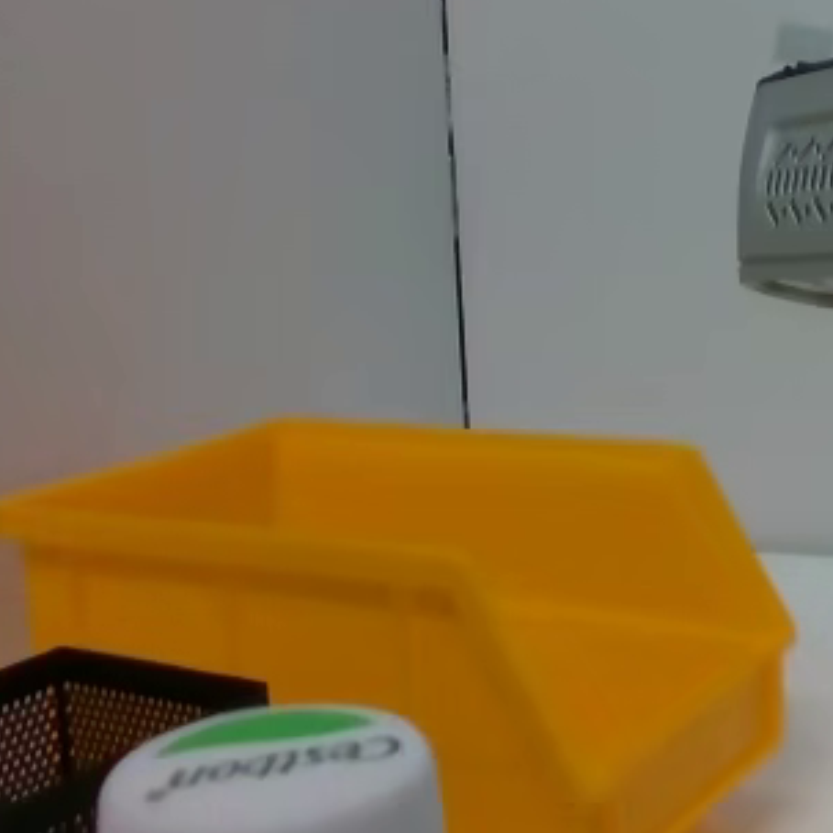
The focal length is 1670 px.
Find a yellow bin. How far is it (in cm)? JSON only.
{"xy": [556, 600], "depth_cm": 59.5}
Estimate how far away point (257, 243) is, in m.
0.751
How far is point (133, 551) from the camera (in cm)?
51.0
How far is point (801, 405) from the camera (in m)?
0.878
